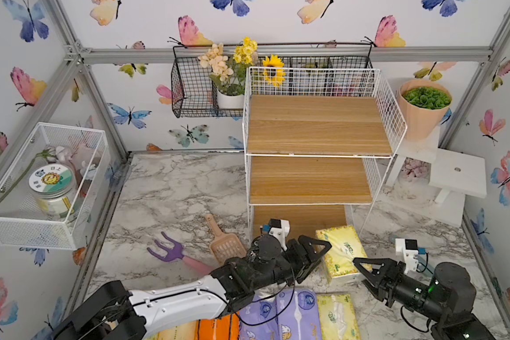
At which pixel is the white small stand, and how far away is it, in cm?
(455, 176), 95.4 cm
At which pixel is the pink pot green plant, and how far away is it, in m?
(423, 106), 0.851 m
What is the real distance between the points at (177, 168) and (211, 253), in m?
0.375
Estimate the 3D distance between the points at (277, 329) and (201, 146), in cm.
72.1
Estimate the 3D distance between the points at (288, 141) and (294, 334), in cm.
45.0
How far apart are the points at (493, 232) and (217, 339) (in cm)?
87.0
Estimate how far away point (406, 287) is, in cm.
66.2
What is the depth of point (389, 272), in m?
0.674
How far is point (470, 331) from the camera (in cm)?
57.7
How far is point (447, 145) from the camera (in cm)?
120.2
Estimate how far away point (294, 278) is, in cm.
71.2
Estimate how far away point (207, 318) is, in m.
0.576
